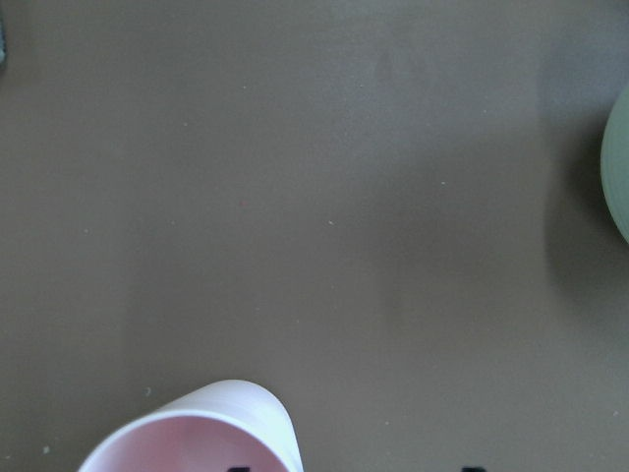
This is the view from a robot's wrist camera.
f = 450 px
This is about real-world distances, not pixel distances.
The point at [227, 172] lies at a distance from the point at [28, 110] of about 106 mm.
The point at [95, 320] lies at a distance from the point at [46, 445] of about 64 mm.
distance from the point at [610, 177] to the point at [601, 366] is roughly 92 mm
